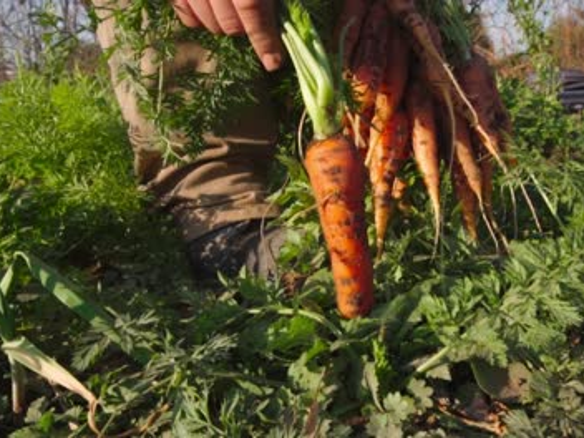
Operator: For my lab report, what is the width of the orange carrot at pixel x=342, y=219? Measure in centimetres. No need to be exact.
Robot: The orange carrot at pixel x=342, y=219: about 4 centimetres.
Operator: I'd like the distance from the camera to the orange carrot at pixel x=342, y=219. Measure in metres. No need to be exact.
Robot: 0.97 metres.
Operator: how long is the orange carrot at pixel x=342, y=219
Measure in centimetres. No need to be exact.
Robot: Maybe 16 centimetres.
